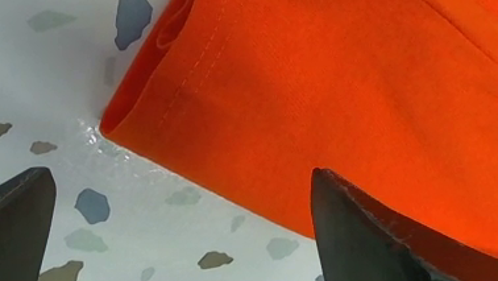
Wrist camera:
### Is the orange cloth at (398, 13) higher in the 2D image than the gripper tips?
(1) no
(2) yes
2

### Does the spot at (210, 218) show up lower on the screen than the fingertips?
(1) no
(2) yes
2

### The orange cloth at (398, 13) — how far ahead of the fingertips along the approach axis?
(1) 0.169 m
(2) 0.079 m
2

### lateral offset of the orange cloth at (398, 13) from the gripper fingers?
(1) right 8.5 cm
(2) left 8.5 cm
1

